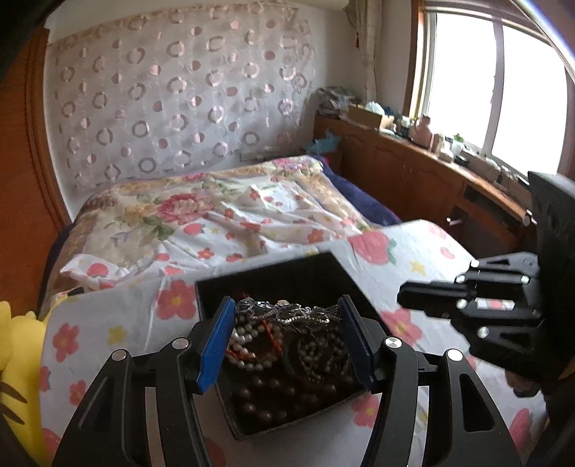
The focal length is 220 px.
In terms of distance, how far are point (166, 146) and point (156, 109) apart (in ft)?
1.108

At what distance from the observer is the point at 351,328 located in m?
0.093

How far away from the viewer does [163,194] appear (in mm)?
924

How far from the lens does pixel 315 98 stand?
175.6 centimetres

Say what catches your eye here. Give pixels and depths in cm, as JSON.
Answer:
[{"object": "box", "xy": [273, 273], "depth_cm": 19.3}, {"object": "silver comb", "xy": [288, 311], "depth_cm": 12.1}]

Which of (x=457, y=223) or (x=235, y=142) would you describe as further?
(x=235, y=142)

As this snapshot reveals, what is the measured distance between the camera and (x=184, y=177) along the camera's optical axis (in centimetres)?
108.7

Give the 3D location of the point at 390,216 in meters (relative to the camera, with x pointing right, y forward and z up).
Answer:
(0.453, 0.892, 0.123)

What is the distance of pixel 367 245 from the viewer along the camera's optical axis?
1.011 feet

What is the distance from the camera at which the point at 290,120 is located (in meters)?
1.797

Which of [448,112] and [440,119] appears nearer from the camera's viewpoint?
[448,112]

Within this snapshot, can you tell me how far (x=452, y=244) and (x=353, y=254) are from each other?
0.744 ft

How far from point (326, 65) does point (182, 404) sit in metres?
2.354

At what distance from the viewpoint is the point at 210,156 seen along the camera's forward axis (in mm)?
1720

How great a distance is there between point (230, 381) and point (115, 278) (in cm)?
58.7

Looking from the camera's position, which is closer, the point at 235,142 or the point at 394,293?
the point at 394,293

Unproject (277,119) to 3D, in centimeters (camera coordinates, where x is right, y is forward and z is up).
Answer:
(-8.7, 174.3, 110.7)

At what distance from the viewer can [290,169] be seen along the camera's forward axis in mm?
1163
